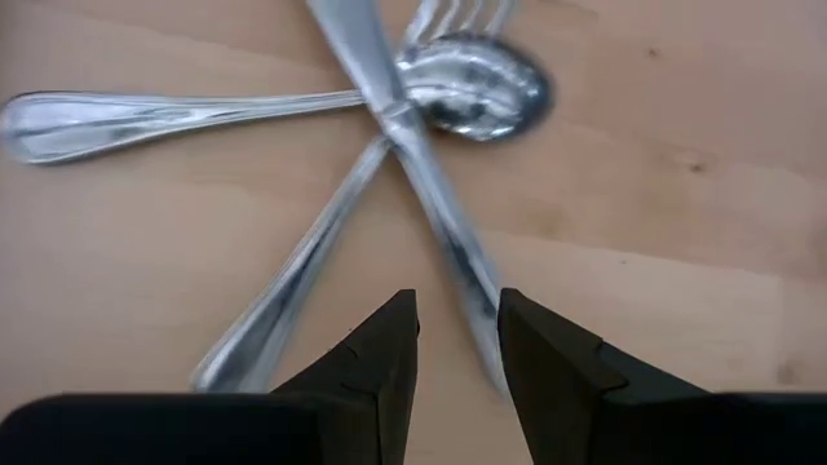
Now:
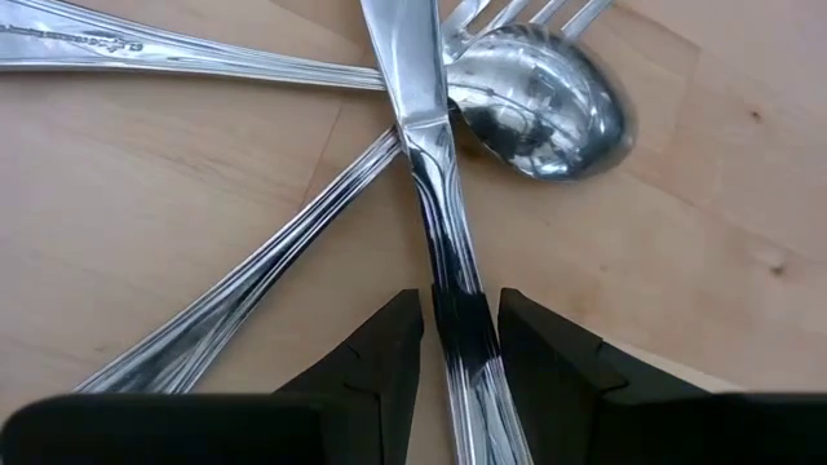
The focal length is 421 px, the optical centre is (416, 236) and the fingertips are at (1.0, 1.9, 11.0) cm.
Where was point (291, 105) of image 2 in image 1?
[306, 128]
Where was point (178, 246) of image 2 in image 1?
[253, 241]
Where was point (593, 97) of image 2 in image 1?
[519, 73]
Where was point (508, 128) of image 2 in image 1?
[460, 110]
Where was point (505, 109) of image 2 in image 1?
[454, 96]
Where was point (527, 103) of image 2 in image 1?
[469, 88]
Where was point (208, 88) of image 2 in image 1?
[247, 130]
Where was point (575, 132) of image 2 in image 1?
[510, 101]
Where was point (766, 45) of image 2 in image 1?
out of view
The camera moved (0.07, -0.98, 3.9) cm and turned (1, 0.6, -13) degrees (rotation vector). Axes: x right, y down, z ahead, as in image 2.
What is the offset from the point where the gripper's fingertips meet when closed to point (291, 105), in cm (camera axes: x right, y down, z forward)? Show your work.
Same point in image 1: (306, 128)
Lens distortion: small
With the camera's turn undone = (306, 128) rotated by (-1, -0.6, 13) degrees = (328, 113)
Parallax in x = 328 - 291 = 37 px
Pixels from centre = 328 - 416 = -88 px
Depth = (focal length * move right - pixels from centre * move ahead) / parallax = (421 * 0.07 - (-88) * 3.9) / 37 = (29.47 - (-343.2)) / 37 = 372.67 / 37 = 10.1 cm
Right of the camera = (x - centre x) * depth / focal length = (291 - 416) * 10.1 / 421 = -3.0 cm
Down from the camera = (y - centre y) * depth / focal length = (105 - 236) * 10.1 / 421 = -3.1 cm
Offset = (right, down, depth) - fingertips = (-3.0, -3.1, 10.1) - (1.0, 1.9, 11.0) = (-4.0, -5.0, -0.9) cm
Between the fingers? no
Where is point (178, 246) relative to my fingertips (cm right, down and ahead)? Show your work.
Same point in image 1: (253, 241)
Lens distortion: small
With the camera's turn undone = (253, 241) rotated by (-1, -0.6, 13) degrees = (250, 211)
Parallax in x = 250 - 178 = 72 px
Pixels from centre = 250 - 416 = -166 px
Depth = (focal length * move right - pixels from centre * move ahead) / parallax = (421 * 0.07 - (-166) * 3.9) / 72 = (29.47 - (-647.4)) / 72 = 676.87 / 72 = 9.4 cm
Right of the camera = (x - centre x) * depth / focal length = (178 - 416) * 9.4 / 421 = -5.3 cm
Down from the camera = (y - centre y) * depth / focal length = (246 - 236) * 9.4 / 421 = 0.2 cm
Offset = (right, down, depth) - fingertips = (-5.3, 0.2, 9.4) - (1.0, 1.9, 11.0) = (-6.3, -1.7, -1.6) cm
Between the fingers? no
